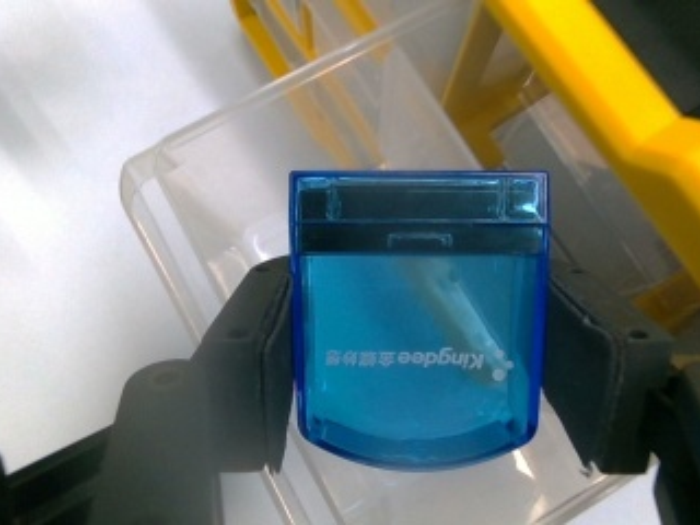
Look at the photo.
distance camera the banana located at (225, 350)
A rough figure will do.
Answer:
banana not visible
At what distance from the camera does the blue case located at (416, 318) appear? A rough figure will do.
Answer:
82 mm
